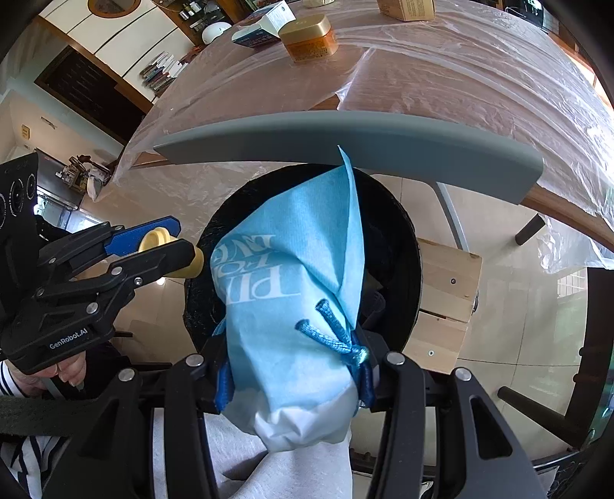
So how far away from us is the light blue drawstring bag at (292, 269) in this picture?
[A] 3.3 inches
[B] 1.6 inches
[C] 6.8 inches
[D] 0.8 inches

[A]

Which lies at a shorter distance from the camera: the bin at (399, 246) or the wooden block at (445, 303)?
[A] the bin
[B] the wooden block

[A]

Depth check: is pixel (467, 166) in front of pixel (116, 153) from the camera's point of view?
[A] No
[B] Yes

[B]

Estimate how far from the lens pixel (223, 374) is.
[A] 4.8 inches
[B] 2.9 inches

[B]

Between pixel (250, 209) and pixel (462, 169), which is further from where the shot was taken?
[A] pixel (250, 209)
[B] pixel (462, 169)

[A]

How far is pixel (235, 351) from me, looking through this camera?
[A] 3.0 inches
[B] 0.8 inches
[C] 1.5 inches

[A]

